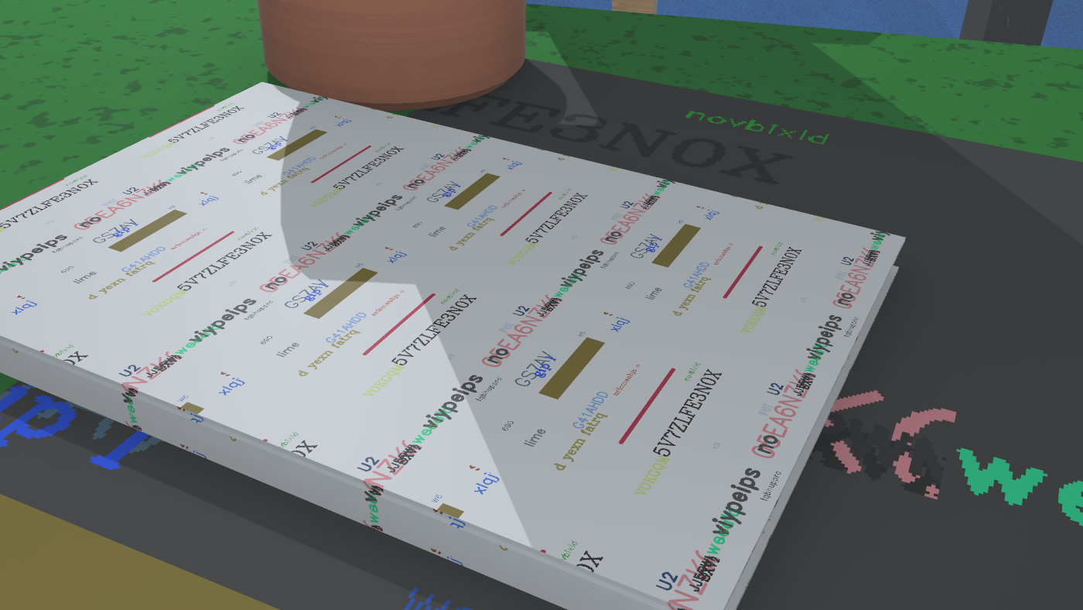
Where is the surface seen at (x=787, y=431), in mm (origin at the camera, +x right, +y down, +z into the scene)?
(44, 22, 191)

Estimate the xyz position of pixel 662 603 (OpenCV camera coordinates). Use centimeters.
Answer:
(1.8, 4.4, 15.9)

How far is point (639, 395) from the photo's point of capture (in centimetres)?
19.9

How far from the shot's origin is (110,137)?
0.31 metres

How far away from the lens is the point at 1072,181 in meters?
0.30

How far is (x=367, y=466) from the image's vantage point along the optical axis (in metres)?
0.18

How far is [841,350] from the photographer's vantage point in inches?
8.38

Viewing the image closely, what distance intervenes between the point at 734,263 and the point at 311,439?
0.10 meters

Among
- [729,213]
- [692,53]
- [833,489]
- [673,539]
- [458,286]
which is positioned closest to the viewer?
[673,539]

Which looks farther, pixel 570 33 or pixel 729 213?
pixel 570 33

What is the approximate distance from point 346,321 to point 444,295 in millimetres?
22

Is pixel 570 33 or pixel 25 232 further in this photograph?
pixel 570 33

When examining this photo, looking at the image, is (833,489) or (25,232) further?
(25,232)

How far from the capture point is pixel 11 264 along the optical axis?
0.764ft

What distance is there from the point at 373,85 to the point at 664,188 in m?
0.10

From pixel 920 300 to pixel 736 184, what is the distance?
2.60 inches

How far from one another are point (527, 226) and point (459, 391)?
6.4 cm

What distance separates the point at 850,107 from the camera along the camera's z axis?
34.2 centimetres

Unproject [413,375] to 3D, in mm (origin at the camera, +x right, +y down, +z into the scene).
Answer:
(-24, 13, 203)

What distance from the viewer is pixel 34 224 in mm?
248

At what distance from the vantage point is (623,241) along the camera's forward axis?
248 mm

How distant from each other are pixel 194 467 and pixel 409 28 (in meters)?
0.16

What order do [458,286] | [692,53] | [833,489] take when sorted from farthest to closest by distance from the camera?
[692,53] → [458,286] → [833,489]
